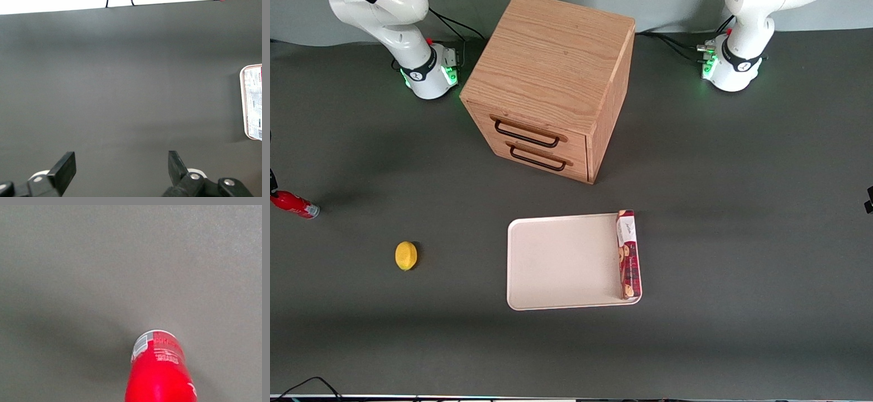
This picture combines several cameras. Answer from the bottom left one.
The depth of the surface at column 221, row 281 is 28.3 centimeters.
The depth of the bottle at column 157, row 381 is 18.2 centimeters.
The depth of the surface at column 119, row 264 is 28.5 centimeters.
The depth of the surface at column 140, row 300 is 29.0 centimeters.
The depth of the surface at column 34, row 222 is 28.3 centimeters.
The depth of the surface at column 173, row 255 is 28.1 centimeters.
